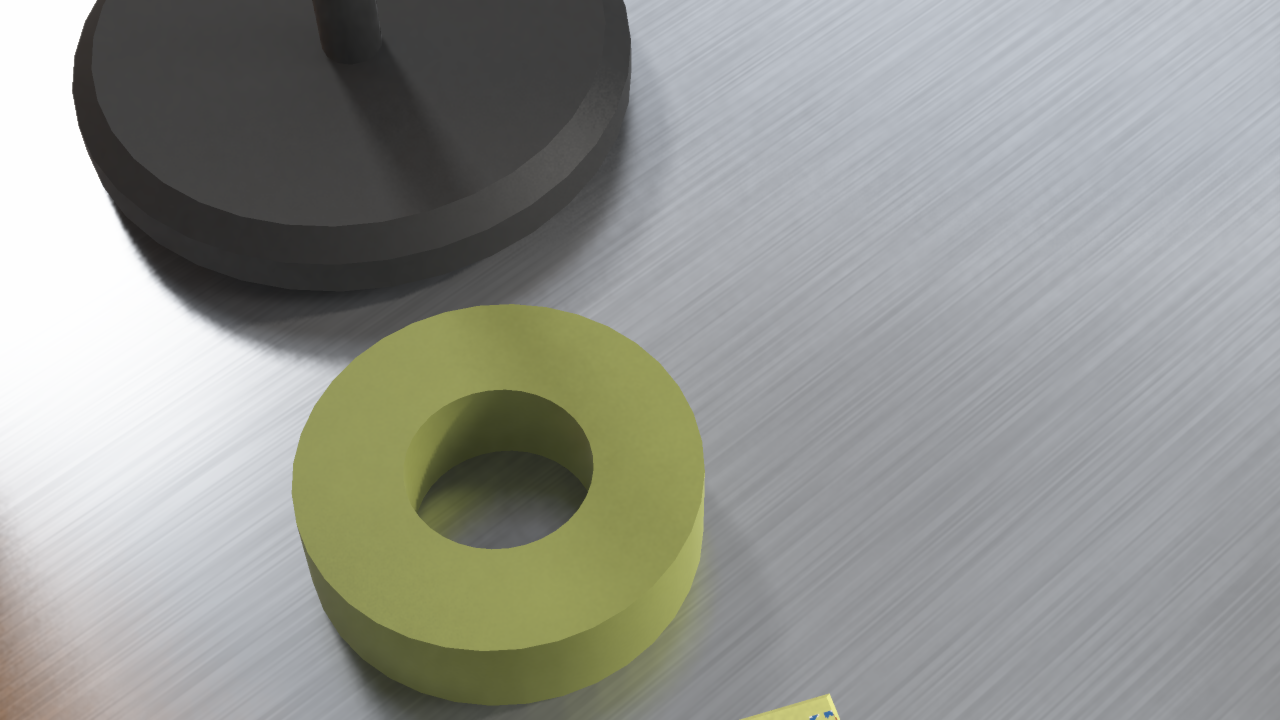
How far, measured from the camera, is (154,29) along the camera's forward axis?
408mm

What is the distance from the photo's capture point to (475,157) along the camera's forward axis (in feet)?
1.268

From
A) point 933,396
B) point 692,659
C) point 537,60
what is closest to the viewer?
point 692,659

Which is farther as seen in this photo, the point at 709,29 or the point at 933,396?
the point at 709,29

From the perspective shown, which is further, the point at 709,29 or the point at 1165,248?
the point at 709,29

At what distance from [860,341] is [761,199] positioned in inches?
1.54

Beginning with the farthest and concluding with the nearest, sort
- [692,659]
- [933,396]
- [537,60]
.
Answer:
[537,60], [933,396], [692,659]

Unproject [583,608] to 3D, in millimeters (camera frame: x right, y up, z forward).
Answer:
(-9, -40, 328)

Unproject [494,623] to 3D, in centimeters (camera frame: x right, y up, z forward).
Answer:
(-2.3, -4.2, 32.6)

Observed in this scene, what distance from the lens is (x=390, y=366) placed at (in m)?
0.356

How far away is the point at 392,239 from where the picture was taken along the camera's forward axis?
378mm

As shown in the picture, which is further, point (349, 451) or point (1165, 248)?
point (1165, 248)

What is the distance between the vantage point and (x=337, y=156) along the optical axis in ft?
1.270

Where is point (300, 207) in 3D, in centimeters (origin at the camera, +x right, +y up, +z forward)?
(-6.3, 2.8, 38.0)

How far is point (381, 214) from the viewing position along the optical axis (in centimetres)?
37.8

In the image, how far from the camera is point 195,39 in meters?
0.406

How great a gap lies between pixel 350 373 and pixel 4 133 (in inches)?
4.34

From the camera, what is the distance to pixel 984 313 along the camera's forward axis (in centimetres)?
38.6

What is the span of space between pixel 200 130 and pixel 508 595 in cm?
12.0

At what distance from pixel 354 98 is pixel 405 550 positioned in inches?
4.08

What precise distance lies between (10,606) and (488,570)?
86 millimetres

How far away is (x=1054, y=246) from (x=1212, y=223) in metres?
0.032

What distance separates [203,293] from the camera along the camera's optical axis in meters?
0.391
